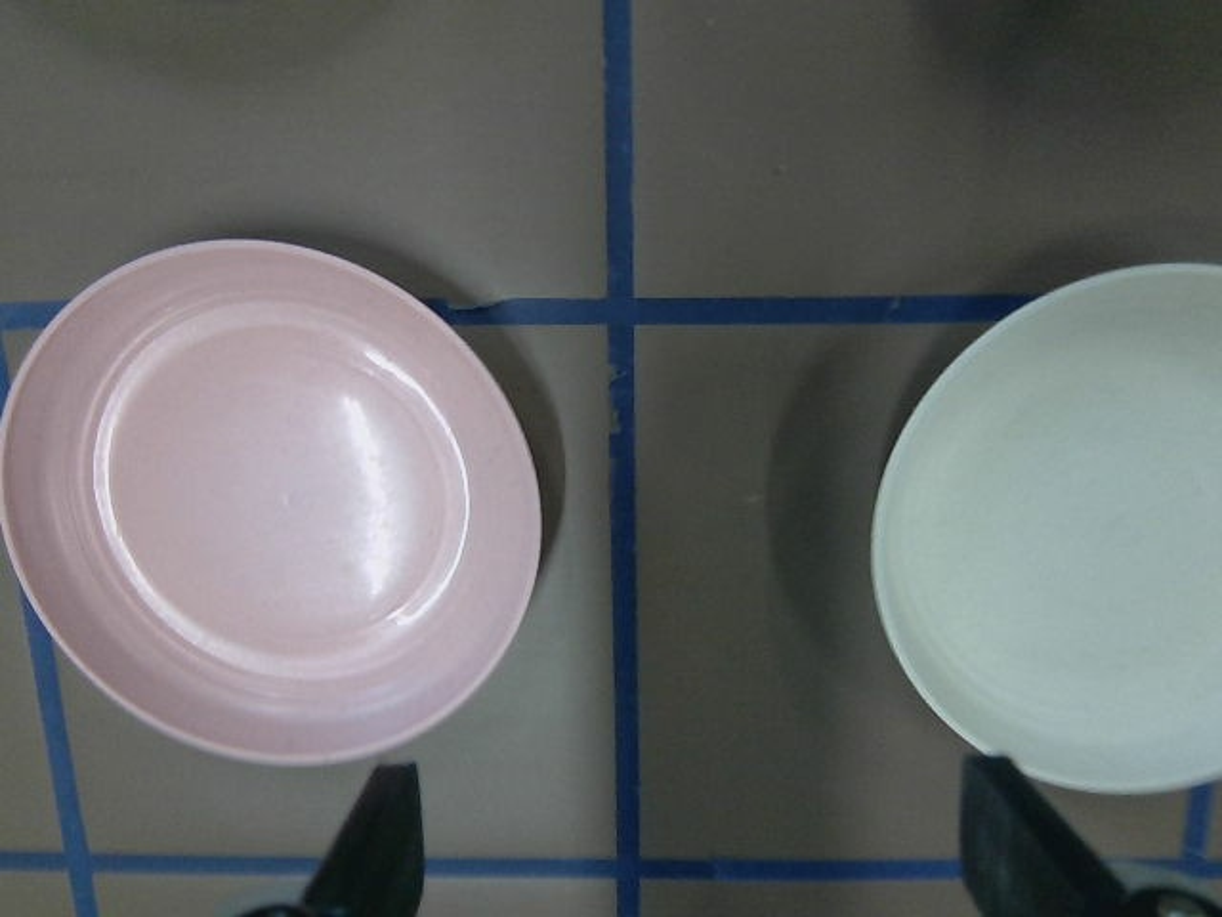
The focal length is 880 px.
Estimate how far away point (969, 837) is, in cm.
14.5
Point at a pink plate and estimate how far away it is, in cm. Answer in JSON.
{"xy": [270, 472], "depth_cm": 33.1}
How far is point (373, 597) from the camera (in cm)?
34.2
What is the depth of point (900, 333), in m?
0.316
